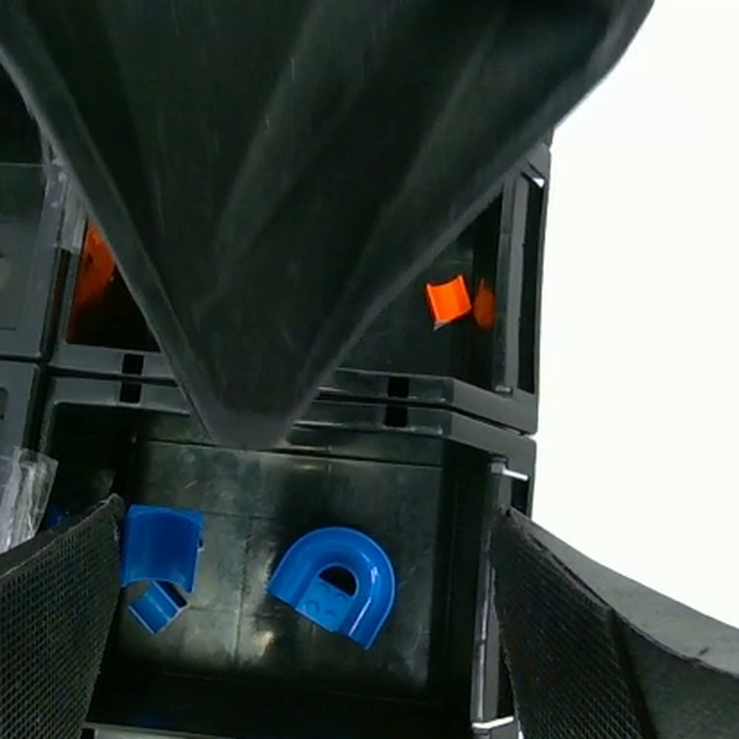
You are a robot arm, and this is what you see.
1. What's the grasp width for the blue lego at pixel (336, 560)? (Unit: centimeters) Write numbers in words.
Five centimetres.
